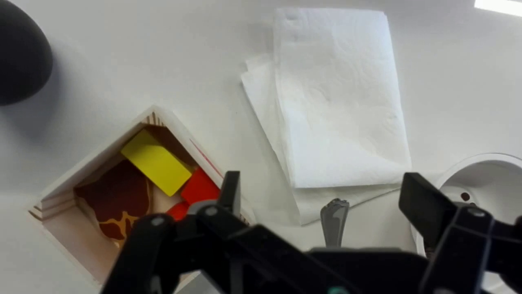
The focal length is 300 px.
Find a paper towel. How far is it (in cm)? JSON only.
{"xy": [345, 143], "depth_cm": 30.4}
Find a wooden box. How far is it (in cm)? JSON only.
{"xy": [66, 221], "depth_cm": 26.2}
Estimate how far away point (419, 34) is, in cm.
32.4
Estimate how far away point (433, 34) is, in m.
0.33
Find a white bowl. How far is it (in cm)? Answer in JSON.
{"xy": [484, 176], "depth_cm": 32.9}
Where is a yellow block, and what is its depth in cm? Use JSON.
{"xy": [147, 154], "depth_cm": 26.8}
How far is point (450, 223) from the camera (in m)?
0.10
